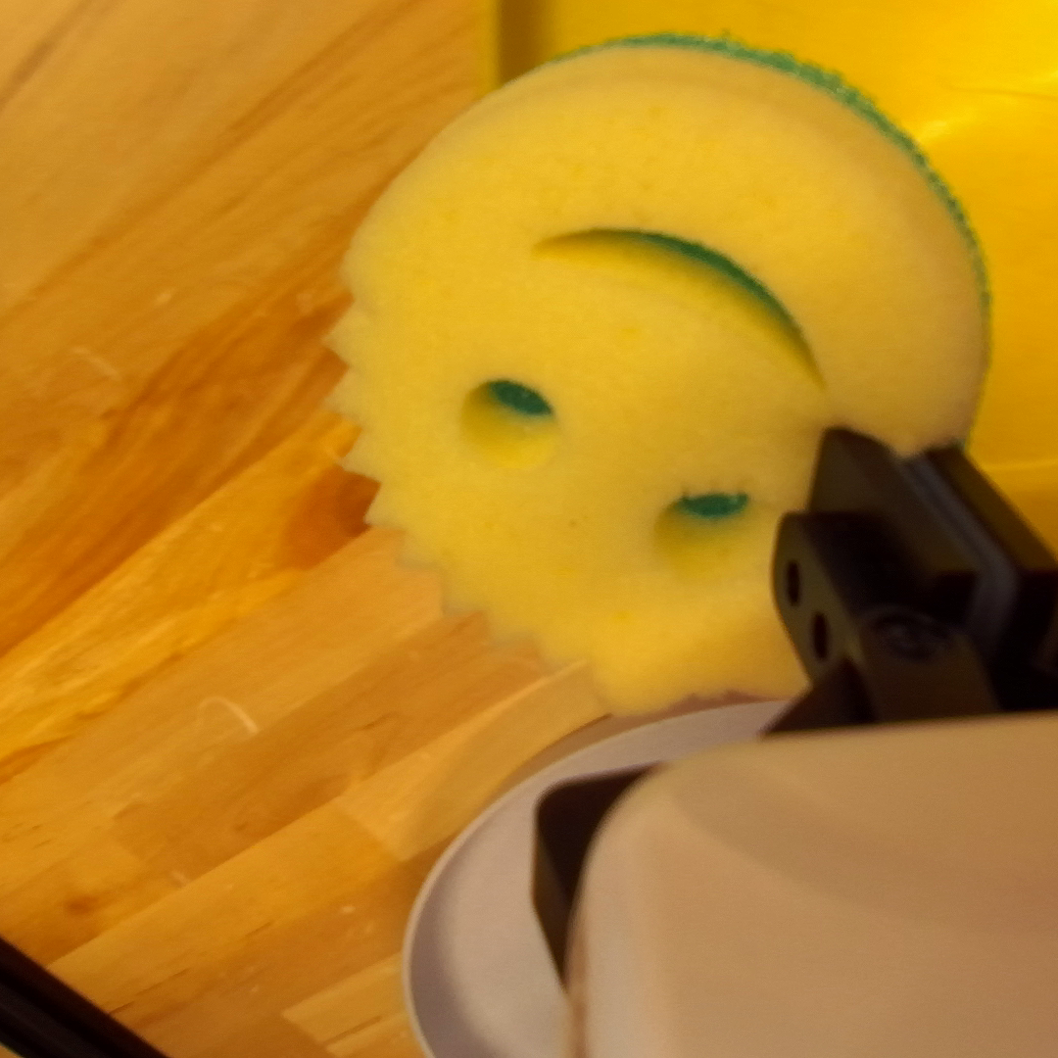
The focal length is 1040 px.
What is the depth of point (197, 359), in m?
0.270
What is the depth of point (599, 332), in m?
0.143
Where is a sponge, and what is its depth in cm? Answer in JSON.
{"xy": [663, 265], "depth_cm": 14.0}
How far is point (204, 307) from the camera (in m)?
0.263
